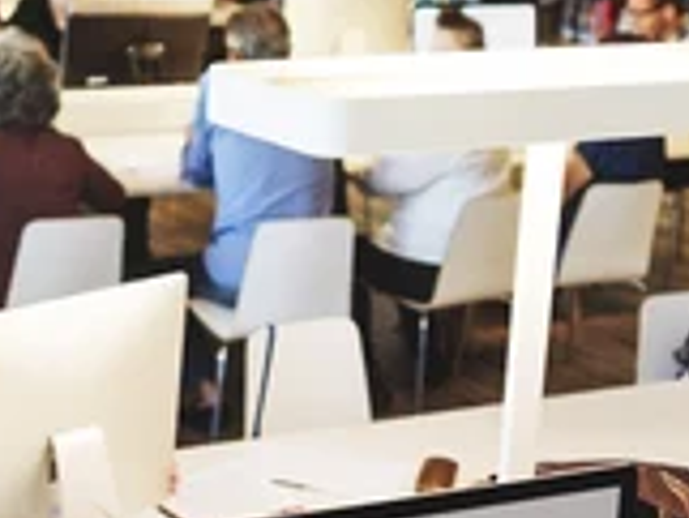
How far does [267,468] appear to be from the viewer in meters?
2.81

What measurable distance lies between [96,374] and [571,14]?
659 cm

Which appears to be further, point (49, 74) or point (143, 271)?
point (143, 271)

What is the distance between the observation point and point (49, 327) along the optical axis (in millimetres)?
2092

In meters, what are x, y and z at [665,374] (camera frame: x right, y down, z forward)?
(0.58, 0.21, 3.57)

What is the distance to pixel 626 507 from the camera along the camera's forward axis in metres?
1.85

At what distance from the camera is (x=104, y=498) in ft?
7.04

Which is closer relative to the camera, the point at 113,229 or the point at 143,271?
the point at 113,229

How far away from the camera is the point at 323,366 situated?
10.2 feet

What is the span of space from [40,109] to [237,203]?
1.91 ft

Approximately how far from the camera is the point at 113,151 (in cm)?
519

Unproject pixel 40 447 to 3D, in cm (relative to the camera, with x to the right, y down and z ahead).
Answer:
(-34, 21, 212)

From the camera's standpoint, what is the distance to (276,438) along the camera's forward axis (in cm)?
295

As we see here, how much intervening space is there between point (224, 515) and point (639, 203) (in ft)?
7.97

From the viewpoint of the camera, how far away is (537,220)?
2.11 metres

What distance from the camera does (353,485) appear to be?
277cm

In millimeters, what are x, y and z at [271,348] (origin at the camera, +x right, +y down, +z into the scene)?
(-120, 145, 3059)

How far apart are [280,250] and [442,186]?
2.53 feet

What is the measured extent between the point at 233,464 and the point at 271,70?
1.02 meters

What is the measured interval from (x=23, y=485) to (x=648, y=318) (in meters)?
1.69
